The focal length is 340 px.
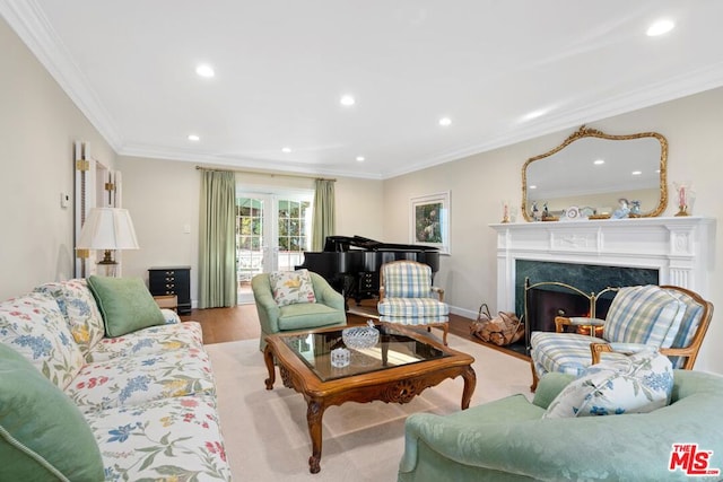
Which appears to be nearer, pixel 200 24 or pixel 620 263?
pixel 200 24

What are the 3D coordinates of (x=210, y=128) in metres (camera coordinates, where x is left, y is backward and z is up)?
(1.90, -4.31, 1.42)

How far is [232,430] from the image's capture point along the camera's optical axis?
216cm

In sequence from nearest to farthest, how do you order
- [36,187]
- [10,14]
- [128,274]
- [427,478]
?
1. [427,478]
2. [10,14]
3. [36,187]
4. [128,274]

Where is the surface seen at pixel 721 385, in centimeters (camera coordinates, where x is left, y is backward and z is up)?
(-104, -99, -42)

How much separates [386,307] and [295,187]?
3.45 m

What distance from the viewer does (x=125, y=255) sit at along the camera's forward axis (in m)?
5.19

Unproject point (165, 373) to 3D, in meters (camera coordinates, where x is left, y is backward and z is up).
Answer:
(1.02, -1.77, -0.68)

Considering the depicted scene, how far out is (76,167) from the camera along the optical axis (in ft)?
10.1

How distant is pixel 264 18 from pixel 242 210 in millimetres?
4362

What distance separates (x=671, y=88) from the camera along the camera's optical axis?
9.82ft

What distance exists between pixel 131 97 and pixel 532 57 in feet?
12.1

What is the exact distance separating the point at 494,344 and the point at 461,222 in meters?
2.00

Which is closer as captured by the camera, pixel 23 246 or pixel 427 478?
pixel 427 478

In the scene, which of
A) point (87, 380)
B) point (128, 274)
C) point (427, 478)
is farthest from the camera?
point (128, 274)

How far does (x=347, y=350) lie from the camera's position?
2.30 metres

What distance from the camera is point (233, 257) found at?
579cm

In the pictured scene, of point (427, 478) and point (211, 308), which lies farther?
point (211, 308)

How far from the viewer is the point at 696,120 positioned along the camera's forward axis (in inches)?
115

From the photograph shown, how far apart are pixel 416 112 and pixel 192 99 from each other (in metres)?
2.33

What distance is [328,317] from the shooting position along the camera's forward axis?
3.33 meters

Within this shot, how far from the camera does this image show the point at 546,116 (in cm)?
384

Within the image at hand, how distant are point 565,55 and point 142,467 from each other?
11.2 ft
